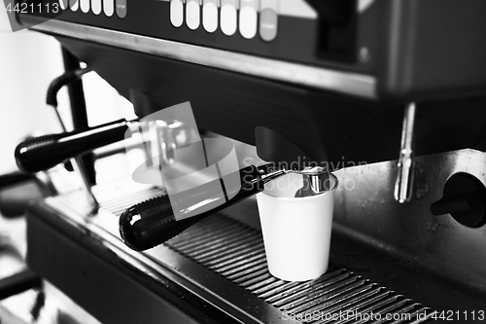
| the portafilter handle at (162, 214) - width (inches) | 1 |
| the white paper cup - width (inches) | 3 |
| d(the portafilter handle at (162, 214), the steam wand at (75, 159)) (inches) | 14 |
| approx. length of the white paper cup (inches) | 4 |
| depth order the steam wand at (75, 159) vs the cup rim - farther | steam wand |
| the cup rim size along longest axis (inches) | 3 |
